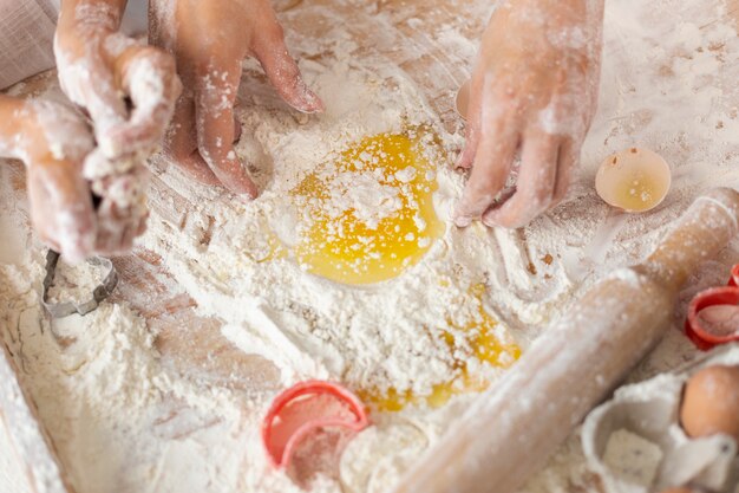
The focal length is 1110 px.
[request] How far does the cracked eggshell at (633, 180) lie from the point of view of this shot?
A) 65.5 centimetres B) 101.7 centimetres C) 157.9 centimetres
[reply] A
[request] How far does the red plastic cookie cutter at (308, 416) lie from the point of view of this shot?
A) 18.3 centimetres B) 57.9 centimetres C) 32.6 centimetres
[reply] B
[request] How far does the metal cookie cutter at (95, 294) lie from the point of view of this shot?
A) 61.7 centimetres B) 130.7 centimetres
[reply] A
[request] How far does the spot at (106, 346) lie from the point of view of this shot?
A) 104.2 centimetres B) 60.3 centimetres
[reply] B
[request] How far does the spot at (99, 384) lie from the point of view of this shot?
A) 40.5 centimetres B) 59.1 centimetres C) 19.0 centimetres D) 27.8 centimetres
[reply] B
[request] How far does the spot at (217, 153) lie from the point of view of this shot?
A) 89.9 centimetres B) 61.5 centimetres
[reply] B
